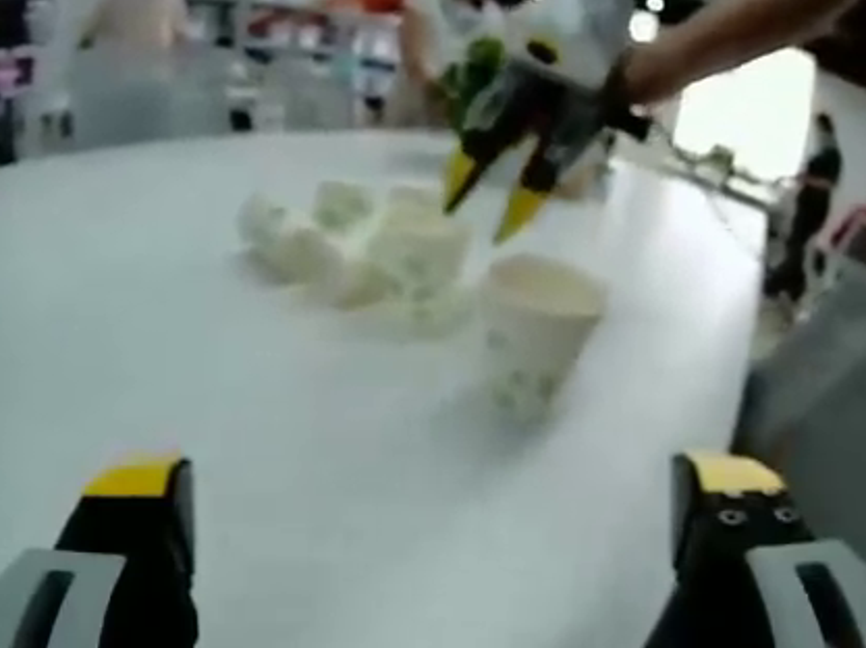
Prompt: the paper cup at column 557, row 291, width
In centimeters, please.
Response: 6.1

